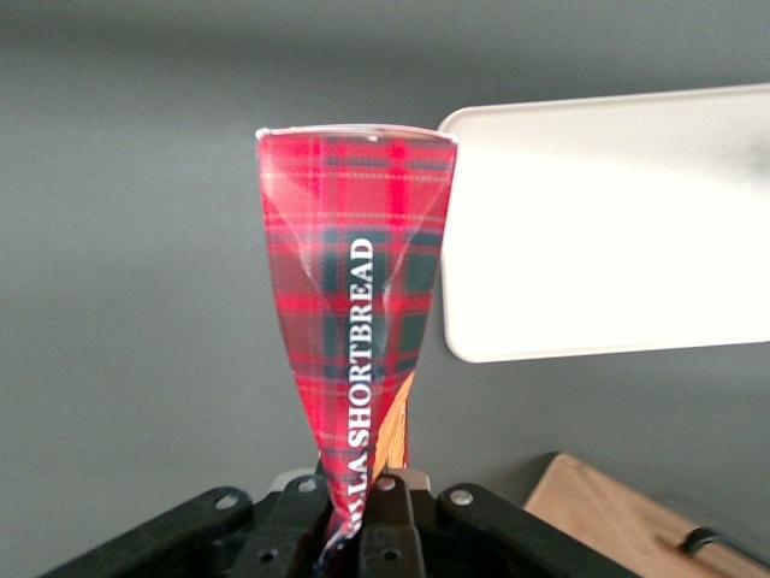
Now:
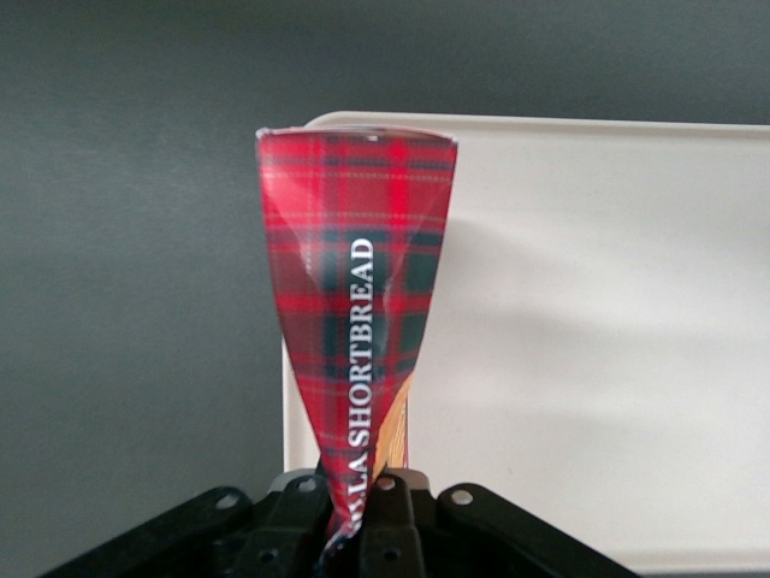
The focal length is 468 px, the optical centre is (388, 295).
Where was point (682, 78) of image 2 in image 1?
[653, 67]
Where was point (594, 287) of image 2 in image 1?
[609, 191]
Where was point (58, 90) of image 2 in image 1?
[315, 112]
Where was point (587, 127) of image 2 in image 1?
[599, 101]
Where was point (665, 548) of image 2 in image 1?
[660, 339]
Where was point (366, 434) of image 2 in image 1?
moved
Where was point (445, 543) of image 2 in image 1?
on the gripper
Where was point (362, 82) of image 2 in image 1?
[473, 90]
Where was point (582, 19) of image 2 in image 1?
[593, 41]
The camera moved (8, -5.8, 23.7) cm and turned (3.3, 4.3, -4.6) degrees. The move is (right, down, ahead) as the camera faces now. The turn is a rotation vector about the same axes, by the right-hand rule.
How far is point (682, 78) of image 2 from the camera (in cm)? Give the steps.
Same point in image 1: (653, 67)
Lens distortion: small
Without the rotation = (653, 67) rotated by (-3.3, -4.3, 4.6) degrees = (618, 127)
Parallax in x = 618 - 682 = -64 px
Pixels from centre = 618 - 388 = 230 px
Depth = (focal length × move right - pixels from centre × move ahead) / parallax = (468 × 8 - 230 × 23.7) / (-64) = (3744 - 5451) / (-64) = -1707 / (-64) = 26.7 cm
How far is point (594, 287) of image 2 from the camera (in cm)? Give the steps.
Same point in image 1: (609, 191)
Lens distortion: small
Without the rotation = (609, 191) rotated by (-3.3, -4.3, 4.6) degrees = (572, 238)
Parallax in y = 238 - 287 = -49 px
Pixels from centre = 238 - 295 = -57 px
Depth = (focal length × move down - pixels from centre × move ahead) / parallax = (468 × (-5.8) - (-57) × 23.7) / (-49) = (-2714.4 - (-1350.9)) / (-49) = -1363.5 / (-49) = 27.8 cm
